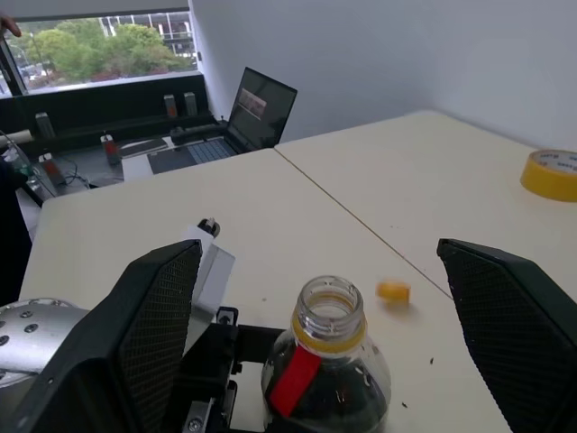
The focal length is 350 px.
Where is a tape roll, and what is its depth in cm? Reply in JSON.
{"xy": [550, 175], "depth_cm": 47.0}
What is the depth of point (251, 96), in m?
1.005
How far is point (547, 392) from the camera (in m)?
0.061
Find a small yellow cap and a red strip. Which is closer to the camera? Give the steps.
Small yellow cap: at (389, 290), depth ≈ 34.9 cm
Red strip: at (301, 370), depth ≈ 17.0 cm
Depths: 17.0 < 34.9
Closer: red strip
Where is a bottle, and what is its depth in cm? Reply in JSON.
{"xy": [325, 379], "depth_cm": 16.8}
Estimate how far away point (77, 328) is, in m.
0.060
